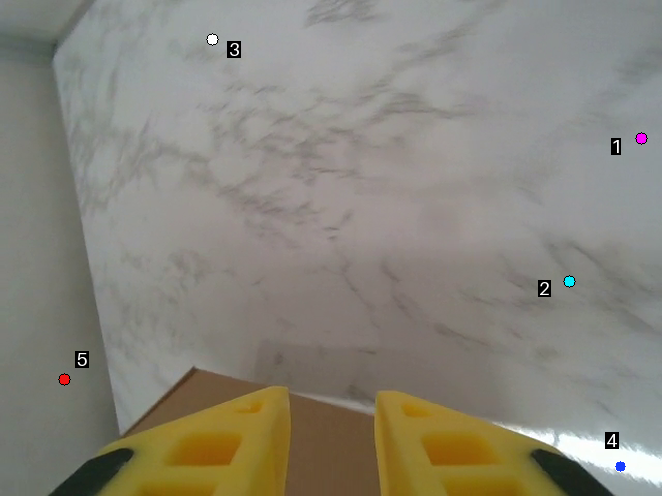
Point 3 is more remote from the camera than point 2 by 160 mm.
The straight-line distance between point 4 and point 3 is 416 mm.
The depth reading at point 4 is 197 mm.
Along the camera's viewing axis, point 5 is 681 mm out.
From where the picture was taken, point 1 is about 172 mm away.
